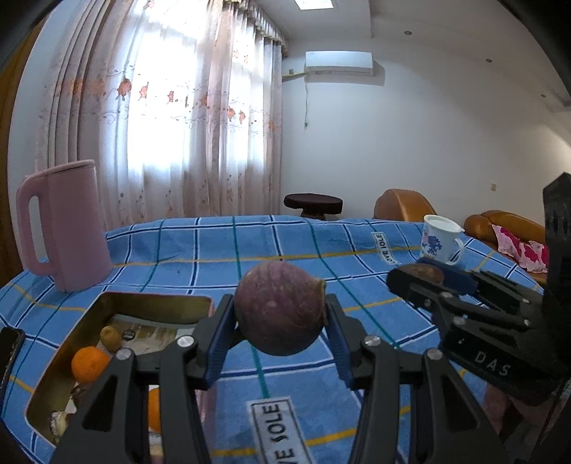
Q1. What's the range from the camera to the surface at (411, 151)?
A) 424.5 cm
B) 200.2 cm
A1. B

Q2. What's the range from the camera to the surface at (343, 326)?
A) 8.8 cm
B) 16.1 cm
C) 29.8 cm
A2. A

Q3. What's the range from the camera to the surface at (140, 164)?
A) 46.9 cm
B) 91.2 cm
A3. B

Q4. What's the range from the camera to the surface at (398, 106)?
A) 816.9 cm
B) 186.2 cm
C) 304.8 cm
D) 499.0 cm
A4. B

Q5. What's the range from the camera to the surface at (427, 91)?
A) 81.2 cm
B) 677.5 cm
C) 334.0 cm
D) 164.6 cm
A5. D

